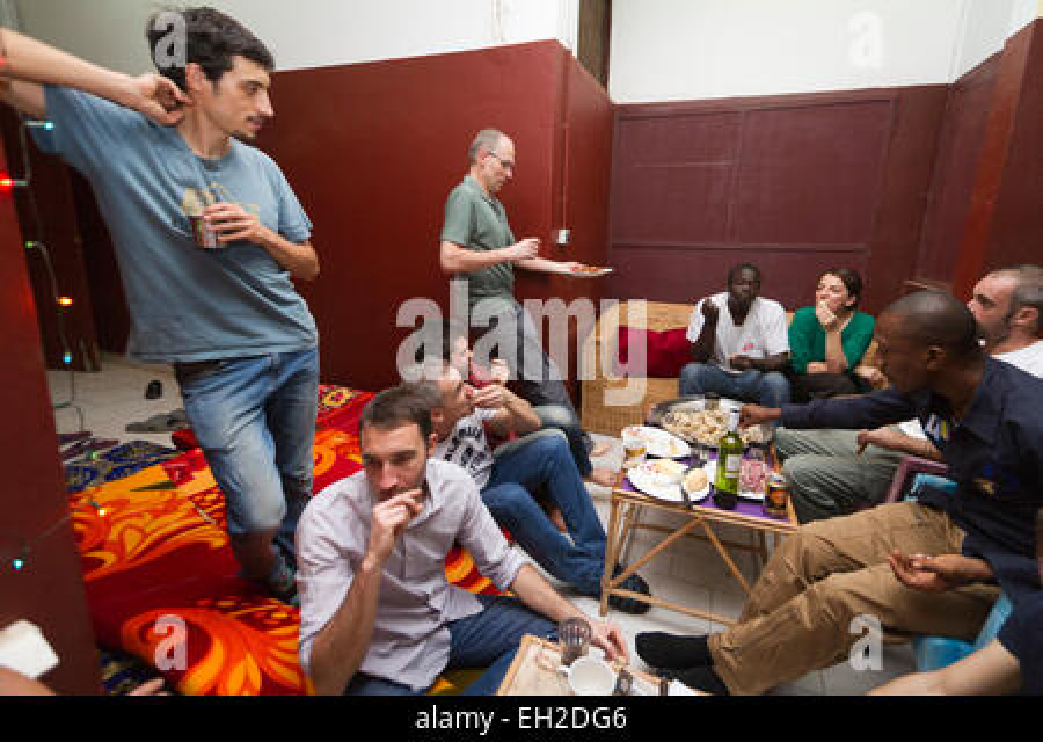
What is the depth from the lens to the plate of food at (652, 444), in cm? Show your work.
Edge pixels: (620, 432), (691, 452)
Physical size parallel to the image plane ~ 30.0 cm
Apparent size = sqrt((691 - 620)**2 + (452 - 432)**2) = 74 px
Focal length ~ 520 px
Distance = focal length * physical size / apparent size = 520 * 30.0 / 74 = 210.8 cm
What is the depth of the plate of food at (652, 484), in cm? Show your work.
Edge pixels: (625, 476), (683, 476)
Physical size parallel to the image plane ~ 20.7 cm
Apparent size = 683 - 625 = 58 px
Distance = focal length * physical size / apparent size = 520 * 20.7 / 58 = 185.6 cm
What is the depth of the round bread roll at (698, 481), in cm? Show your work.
Edge pixels: (698, 466), (698, 503)
Physical size parallel to the image plane ~ 12.6 cm
Apparent size = 503 - 466 = 37 px
Distance = focal length * physical size / apparent size = 520 * 12.6 / 37 = 177.1 cm
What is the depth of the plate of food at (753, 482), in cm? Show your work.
Edge pixels: (756, 460), (749, 500)
Physical size parallel to the image plane ~ 14.2 cm
Apparent size = sqrt((756 - 749)**2 + (500 - 460)**2) = 41 px
Distance = focal length * physical size / apparent size = 520 * 14.2 / 41 = 180.1 cm
